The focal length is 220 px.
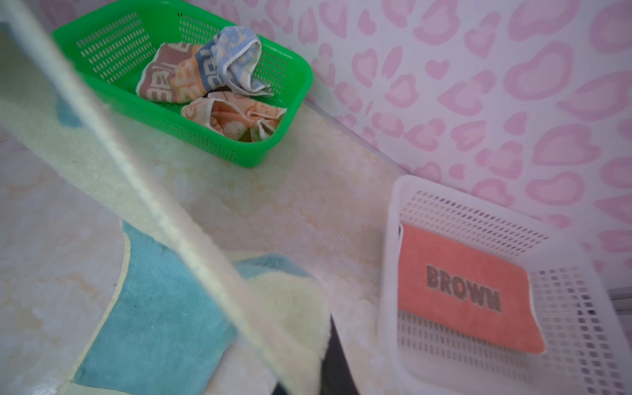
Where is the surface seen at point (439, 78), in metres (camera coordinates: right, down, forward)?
(0.218, -0.192, 0.384)

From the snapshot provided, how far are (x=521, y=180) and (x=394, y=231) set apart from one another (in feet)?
1.00

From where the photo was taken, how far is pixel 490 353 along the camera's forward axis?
13.97 inches

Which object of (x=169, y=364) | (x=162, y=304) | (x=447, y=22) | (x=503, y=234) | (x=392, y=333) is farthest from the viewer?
(x=503, y=234)

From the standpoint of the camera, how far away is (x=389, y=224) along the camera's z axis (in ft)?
1.00

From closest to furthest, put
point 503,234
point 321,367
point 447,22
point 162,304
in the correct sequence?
point 321,367
point 162,304
point 447,22
point 503,234

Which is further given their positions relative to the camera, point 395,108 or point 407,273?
point 395,108

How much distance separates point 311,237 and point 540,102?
400 millimetres

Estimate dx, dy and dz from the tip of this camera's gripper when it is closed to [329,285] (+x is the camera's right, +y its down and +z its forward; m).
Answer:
(0.026, 0.082, 0.258)

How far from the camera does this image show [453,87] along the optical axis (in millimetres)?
380

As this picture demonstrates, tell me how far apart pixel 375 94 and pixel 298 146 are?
19.2cm

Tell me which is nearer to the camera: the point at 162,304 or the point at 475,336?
the point at 162,304

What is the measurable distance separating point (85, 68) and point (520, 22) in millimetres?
662

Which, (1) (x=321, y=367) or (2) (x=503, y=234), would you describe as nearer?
(1) (x=321, y=367)

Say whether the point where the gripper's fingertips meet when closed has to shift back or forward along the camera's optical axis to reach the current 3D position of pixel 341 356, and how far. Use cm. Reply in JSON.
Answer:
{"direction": "back", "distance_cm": 2.2}

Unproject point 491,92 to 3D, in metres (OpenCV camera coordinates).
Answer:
(0.286, -0.158, 0.356)

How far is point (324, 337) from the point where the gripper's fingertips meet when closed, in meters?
0.02

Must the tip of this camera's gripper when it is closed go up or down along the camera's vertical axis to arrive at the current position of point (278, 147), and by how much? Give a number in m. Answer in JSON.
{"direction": "up", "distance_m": 0.146}

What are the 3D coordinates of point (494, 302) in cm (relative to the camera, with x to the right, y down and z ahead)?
(30.9, 16.8, 37.9)

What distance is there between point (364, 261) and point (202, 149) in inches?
13.44

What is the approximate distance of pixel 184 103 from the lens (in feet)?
1.45

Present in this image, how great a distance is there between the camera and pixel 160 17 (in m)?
0.45

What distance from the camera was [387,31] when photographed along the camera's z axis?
1.263ft

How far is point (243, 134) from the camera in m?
0.38

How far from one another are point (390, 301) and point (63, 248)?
0.43m

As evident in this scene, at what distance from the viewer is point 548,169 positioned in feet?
1.23

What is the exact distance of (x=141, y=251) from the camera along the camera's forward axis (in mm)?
308
